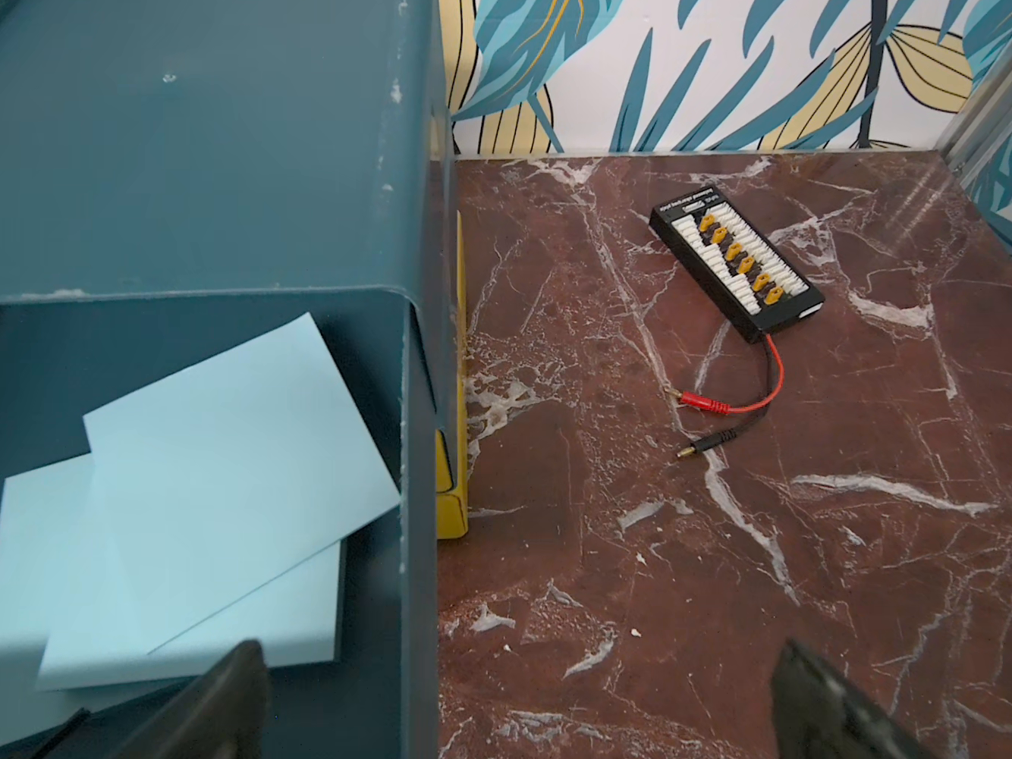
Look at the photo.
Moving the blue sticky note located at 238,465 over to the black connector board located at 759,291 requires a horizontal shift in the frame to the right.
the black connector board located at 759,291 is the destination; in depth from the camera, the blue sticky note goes farther
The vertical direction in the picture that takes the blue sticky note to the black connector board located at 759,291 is up.
